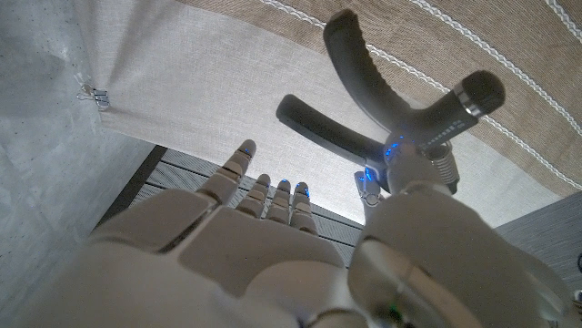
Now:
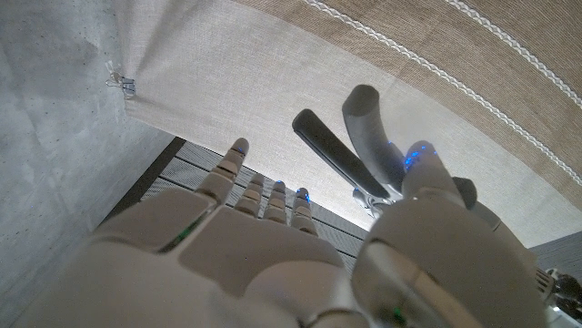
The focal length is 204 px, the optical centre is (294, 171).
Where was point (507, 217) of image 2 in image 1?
[481, 198]
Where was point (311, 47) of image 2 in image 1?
[283, 50]
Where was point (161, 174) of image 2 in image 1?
[147, 180]
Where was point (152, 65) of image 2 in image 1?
[123, 75]
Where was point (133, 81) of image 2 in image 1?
[105, 93]
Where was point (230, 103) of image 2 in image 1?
[208, 109]
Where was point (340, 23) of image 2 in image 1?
[309, 25]
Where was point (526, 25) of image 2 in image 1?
[484, 20]
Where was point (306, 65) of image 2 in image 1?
[279, 67]
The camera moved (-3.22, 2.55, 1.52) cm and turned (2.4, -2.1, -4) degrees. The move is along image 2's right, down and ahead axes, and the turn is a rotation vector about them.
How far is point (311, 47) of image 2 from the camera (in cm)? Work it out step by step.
In image 1: (283, 50)
Lens distortion: small, but non-square pixels can throw off triangulation
Depth: about 50.5 cm
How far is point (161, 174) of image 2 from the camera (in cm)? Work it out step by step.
In image 1: (147, 180)
Lens distortion: small
With the camera's turn undone = (147, 180) rotated by (-2.4, 2.1, 4) degrees = (157, 178)
Shift in x = 157 - 161 = -4 px, too small to triangulate
Depth: about 130.3 cm
